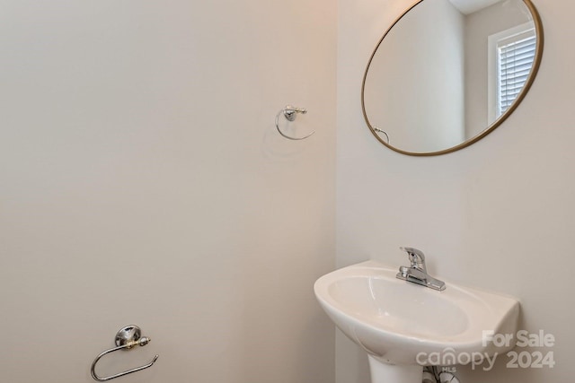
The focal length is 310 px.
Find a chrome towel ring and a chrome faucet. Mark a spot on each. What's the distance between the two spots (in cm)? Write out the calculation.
Chrome towel ring: at (290, 117), depth ~ 107.5 cm
Chrome faucet: at (419, 271), depth ~ 89.1 cm
Difference across the image ~ 60.8 cm
Depth difference = 107.5 - 89.1 = 18.4 cm
Straight-line distance = sqrt(difference across the image**2 + depth difference**2) = sqrt(60.8**2 + 18.4**2) = 63.5 cm
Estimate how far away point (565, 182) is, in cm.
70.4
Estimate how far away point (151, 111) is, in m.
0.833
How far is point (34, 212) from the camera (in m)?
0.712
